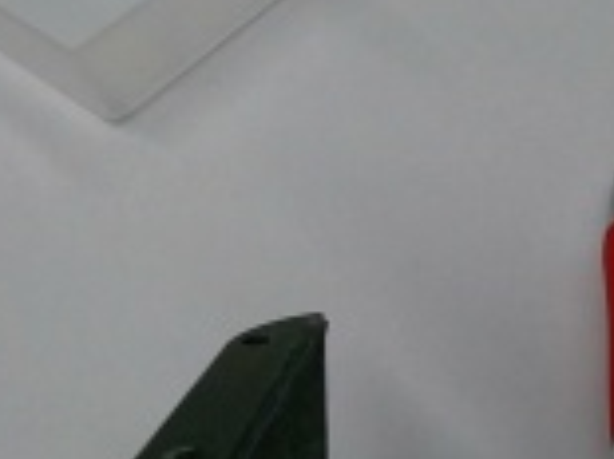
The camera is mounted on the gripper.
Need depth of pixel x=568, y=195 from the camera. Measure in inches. around 6.1 inches
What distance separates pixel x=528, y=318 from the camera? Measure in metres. around 0.141 metres
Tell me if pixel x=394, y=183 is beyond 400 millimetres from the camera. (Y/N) N
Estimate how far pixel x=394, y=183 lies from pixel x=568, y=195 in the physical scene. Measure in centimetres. around 3.3 centimetres
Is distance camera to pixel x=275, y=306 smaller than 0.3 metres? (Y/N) Y
